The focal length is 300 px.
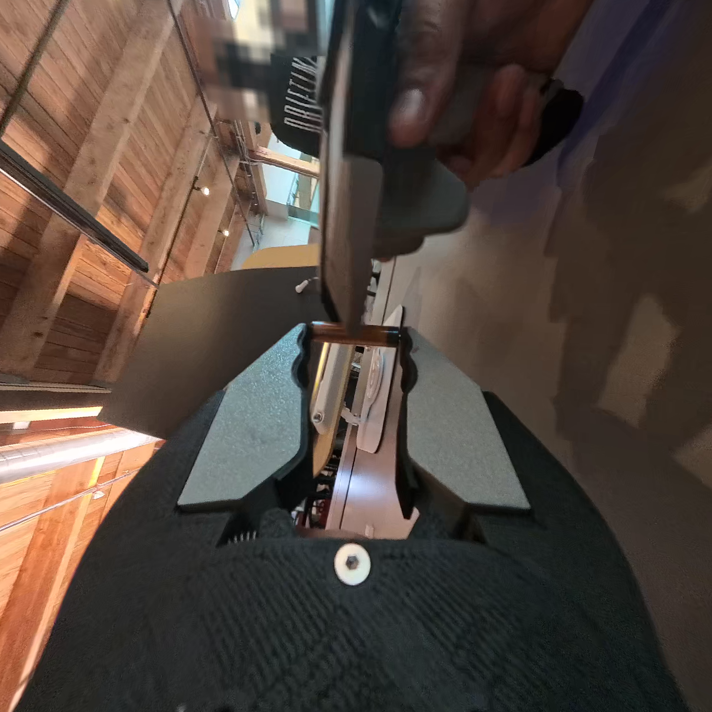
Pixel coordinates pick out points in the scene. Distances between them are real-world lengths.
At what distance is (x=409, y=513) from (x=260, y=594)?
21.3 centimetres

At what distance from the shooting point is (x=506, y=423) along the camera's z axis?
3.22 inches

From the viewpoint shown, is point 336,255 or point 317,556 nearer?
point 317,556

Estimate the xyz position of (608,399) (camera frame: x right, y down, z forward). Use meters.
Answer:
(0.095, 0.016, 0.112)

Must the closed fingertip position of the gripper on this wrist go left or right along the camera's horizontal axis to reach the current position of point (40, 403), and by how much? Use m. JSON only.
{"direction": "left", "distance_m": 2.301}

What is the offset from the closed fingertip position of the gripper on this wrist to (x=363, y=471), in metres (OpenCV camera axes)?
(0.012, 0.193, 0.309)

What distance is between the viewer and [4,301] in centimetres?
247.1

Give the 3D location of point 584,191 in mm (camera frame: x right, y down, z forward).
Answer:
(114, -82, 149)

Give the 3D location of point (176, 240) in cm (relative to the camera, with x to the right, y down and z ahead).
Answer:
(-283.5, -182.9, 471.4)

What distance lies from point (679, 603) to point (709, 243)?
0.105m

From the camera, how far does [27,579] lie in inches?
129.42

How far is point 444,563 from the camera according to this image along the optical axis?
5.0 centimetres

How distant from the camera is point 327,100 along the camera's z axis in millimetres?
142

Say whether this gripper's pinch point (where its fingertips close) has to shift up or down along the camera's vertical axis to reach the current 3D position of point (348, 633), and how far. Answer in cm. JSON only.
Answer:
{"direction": "down", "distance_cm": 5.4}

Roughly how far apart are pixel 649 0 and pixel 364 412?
1.586 feet

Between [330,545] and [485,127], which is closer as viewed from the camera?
[330,545]

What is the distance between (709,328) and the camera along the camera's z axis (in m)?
0.088

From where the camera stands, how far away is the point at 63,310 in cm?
304.4

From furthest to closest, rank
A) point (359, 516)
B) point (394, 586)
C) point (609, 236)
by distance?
point (359, 516)
point (609, 236)
point (394, 586)

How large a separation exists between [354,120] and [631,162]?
12.1cm

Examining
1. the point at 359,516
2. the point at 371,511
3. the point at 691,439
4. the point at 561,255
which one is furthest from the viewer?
the point at 359,516

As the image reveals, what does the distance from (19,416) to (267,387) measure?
2.559 meters

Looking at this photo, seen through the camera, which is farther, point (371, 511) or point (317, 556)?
point (371, 511)

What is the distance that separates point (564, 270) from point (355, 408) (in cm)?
54.4

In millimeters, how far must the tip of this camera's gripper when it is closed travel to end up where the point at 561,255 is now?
113

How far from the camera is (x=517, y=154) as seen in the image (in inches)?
5.70

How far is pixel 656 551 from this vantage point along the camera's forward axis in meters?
0.087
